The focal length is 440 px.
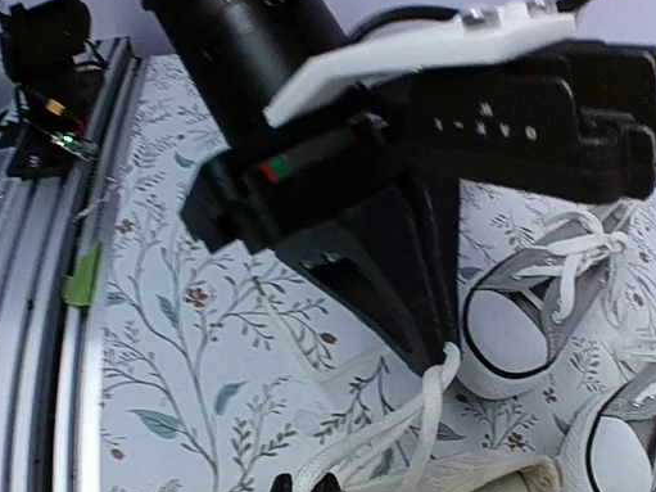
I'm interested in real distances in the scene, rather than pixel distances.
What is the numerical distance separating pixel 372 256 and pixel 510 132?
62 mm

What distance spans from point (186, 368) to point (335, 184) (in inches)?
7.68

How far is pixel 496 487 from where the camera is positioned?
173mm

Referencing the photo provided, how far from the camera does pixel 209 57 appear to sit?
13.0 centimetres

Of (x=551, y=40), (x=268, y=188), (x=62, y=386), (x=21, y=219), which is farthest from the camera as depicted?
(x=21, y=219)

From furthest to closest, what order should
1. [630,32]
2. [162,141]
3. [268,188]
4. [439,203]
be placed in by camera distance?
[630,32], [162,141], [439,203], [268,188]

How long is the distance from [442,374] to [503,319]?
0.463 feet

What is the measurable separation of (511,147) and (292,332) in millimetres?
239

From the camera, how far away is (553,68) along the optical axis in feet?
0.187

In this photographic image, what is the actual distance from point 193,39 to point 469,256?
0.961 feet

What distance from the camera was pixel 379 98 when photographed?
12.7 cm

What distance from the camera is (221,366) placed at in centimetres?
26.5

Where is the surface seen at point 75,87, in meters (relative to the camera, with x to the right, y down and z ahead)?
(-0.253, -0.164, 0.373)

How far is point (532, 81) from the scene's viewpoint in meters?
0.060

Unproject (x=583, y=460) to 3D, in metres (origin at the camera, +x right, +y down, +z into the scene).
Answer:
(0.158, 0.127, 0.214)

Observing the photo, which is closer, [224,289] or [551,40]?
[551,40]

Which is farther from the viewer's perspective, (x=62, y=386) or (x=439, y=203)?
(x=62, y=386)

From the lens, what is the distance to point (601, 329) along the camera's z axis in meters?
0.331

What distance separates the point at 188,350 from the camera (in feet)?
0.880

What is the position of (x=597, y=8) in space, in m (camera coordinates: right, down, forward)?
(0.465, -0.408, 0.579)

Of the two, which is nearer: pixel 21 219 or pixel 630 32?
pixel 21 219

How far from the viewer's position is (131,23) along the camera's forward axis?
0.544m

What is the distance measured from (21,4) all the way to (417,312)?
15.36 inches
